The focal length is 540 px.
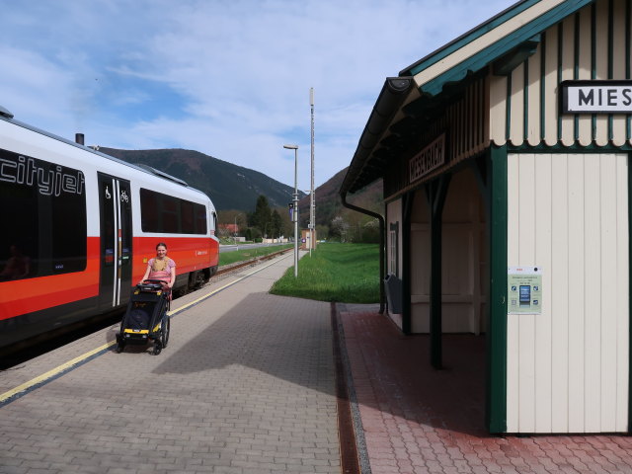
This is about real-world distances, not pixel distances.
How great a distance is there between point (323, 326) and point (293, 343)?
1645mm

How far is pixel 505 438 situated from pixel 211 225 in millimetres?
14029

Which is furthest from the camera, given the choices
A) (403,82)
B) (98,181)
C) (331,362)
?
(98,181)

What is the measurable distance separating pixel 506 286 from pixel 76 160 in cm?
633

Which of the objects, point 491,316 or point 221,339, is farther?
point 221,339

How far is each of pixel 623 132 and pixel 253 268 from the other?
84.3ft

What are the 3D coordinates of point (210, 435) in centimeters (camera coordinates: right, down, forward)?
(-89, 168, 455)

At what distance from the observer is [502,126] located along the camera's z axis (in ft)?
14.8

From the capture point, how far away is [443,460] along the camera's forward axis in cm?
410

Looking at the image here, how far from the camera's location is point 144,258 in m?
10.8

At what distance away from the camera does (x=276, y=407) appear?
5371 mm

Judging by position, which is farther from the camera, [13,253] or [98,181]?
[98,181]

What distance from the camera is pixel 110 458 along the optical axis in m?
4.04

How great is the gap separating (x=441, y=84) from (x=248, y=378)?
4.03 meters

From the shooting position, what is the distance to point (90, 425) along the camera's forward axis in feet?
15.5

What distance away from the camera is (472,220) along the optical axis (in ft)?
28.1

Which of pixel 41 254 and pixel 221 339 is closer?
pixel 41 254

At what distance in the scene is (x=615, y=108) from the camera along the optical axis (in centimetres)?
450

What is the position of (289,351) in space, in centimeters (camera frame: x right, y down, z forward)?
(-39, 169, 797)

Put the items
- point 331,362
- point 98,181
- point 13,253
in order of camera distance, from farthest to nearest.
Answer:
point 98,181 → point 331,362 → point 13,253

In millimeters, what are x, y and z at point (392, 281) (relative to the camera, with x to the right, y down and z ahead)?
(1365, 802, 9609)

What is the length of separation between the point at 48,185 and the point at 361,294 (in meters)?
9.36

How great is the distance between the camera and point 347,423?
4.92 m
